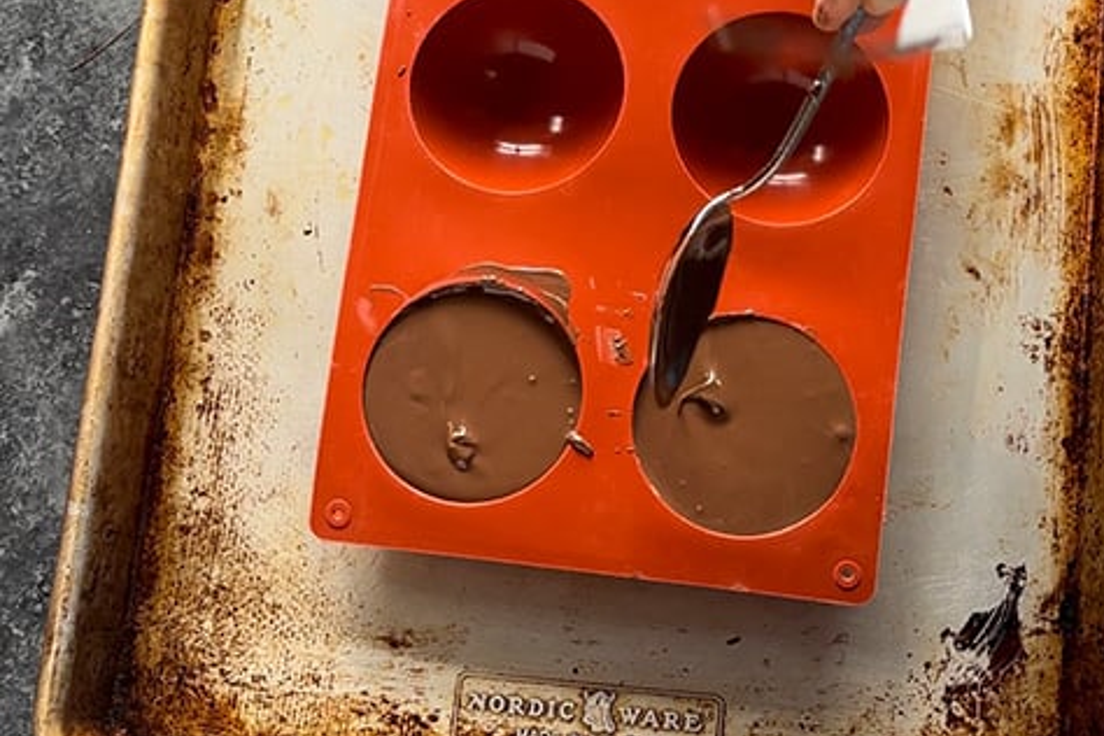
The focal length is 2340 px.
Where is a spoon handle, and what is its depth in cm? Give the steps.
Position in the image: (804, 108)
Endpoints: (732, 201), (865, 12)
Apparent size = √((865 - 732)² + (201 - 12)²) = 231 px
Physical size ≈ 6.8 cm
Distance = focal length × physical size / apparent size = 2340 × 6.8 / 231 = 68.9 cm
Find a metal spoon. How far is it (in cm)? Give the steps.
Position in the image: (716, 243)
Endpoints: (655, 397), (860, 10)
Apparent size = √((860 - 655)² + (397 - 10)²) = 438 px
Physical size ≈ 13.1 cm
Distance = focal length × physical size / apparent size = 2340 × 13.1 / 438 = 70.0 cm
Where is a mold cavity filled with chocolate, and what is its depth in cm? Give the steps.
Position in the image: (471, 394)
Endpoints: (390, 466), (553, 320)
Apparent size = √((553 - 390)² + (466 - 320)²) = 219 px
Physical size ≈ 6.6 cm
Distance = focal length × physical size / apparent size = 2340 × 6.6 / 219 = 70.5 cm
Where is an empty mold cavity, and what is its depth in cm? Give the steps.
Position in the image: (762, 110)
Endpoints: (685, 64), (874, 175)
Apparent size = √((874 - 685)² + (175 - 64)²) = 219 px
Physical size ≈ 6.8 cm
Distance = focal length × physical size / apparent size = 2340 × 6.8 / 219 = 72.7 cm
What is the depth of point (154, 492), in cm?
72.9
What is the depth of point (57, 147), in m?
0.787
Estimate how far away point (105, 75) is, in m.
0.790
